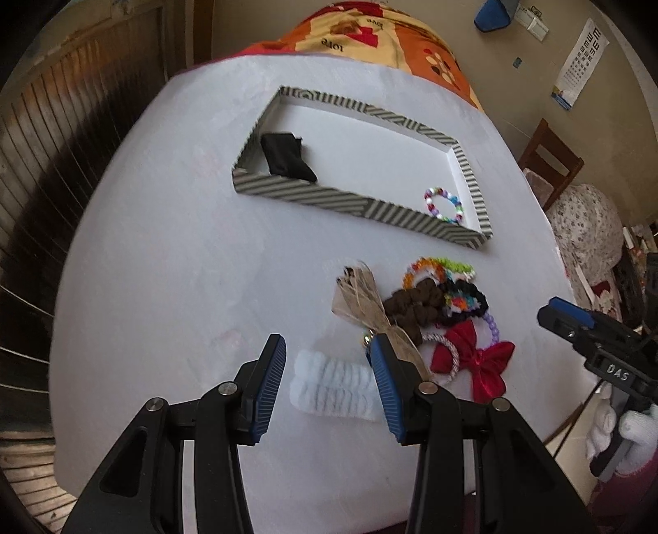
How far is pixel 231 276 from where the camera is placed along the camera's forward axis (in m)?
0.22

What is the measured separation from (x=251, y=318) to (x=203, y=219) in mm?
120

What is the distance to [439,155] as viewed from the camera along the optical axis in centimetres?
39.4

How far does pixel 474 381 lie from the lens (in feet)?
0.73

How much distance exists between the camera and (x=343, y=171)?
1.019 ft

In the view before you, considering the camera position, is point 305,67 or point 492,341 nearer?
point 492,341

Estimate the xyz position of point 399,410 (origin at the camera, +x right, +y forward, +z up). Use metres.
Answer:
(0.023, 0.070, -0.043)

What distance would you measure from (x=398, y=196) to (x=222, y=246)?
0.744 ft

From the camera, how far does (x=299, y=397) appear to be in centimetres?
16.7

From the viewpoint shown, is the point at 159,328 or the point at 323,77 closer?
the point at 159,328

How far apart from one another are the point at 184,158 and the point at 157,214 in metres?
0.09

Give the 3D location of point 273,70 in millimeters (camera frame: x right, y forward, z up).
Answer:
(-102, 344, 377)

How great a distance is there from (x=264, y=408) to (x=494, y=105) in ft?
3.79

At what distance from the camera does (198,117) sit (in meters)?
0.30

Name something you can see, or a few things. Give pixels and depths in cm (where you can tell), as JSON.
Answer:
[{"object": "red bow", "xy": [477, 362], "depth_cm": 22.3}, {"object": "multicolour bead bracelet", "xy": [444, 206]}, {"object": "striped tray", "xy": [350, 204], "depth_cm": 26.5}, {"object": "black scrunchie", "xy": [288, 156], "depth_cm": 24.1}]

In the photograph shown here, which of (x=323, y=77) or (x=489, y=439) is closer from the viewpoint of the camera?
(x=489, y=439)

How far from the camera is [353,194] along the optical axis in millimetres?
248

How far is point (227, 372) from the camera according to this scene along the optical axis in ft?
0.62
